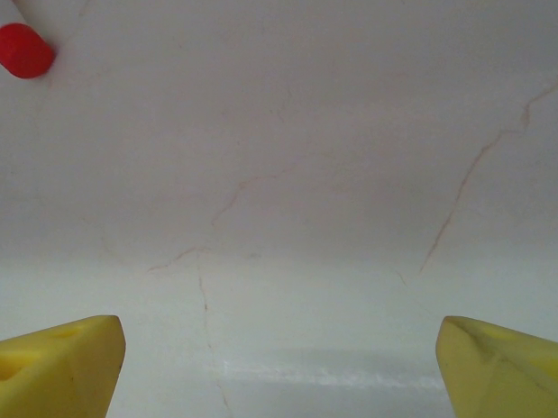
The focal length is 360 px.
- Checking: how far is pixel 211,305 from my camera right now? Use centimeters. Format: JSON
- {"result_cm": 20.8}
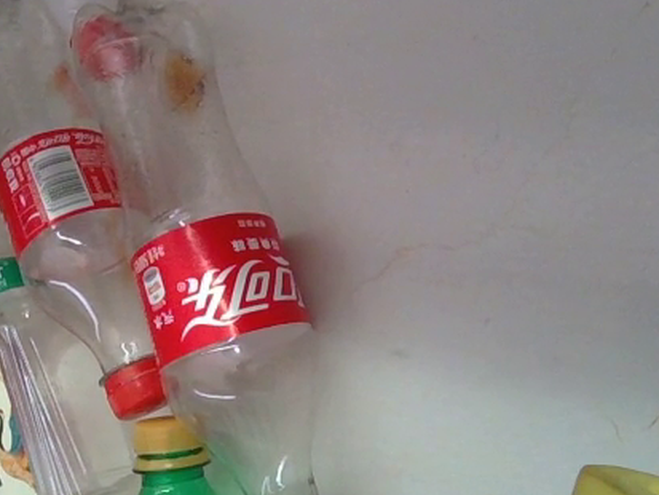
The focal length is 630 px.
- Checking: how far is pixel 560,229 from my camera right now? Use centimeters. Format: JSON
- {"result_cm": 22.7}
